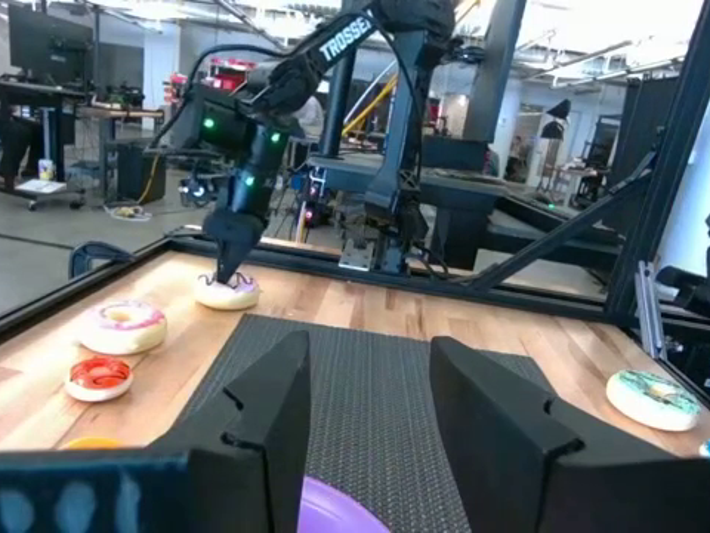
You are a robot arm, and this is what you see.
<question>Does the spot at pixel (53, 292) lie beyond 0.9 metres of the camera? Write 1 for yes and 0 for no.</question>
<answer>0</answer>
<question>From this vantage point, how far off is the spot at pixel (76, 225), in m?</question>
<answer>3.204 metres</answer>
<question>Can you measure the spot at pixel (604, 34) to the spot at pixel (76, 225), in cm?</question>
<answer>422.1 centimetres</answer>
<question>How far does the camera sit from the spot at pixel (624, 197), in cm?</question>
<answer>74.8 centimetres</answer>
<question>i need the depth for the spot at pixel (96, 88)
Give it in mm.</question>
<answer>3813 millimetres</answer>
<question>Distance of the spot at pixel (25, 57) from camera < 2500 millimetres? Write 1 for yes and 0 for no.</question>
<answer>0</answer>
